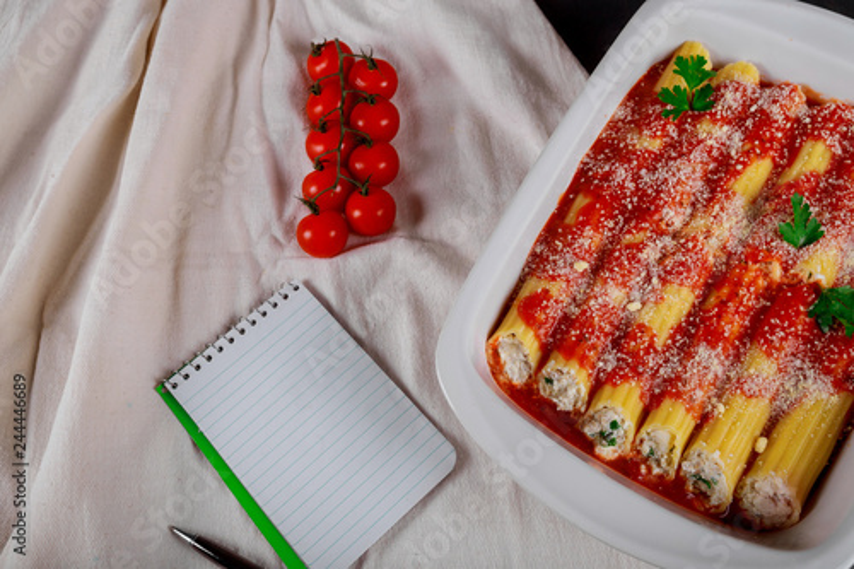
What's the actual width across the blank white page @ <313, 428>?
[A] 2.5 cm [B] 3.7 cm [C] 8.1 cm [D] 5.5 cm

[C]

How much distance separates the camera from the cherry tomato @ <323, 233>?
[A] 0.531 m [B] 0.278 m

[A]

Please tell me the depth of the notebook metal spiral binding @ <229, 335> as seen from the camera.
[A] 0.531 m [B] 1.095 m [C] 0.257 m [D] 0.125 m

[A]

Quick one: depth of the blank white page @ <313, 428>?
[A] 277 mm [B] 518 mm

[B]

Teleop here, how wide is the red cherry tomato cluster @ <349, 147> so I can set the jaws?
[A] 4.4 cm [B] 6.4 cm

[A]

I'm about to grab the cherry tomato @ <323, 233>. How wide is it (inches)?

1.0 in

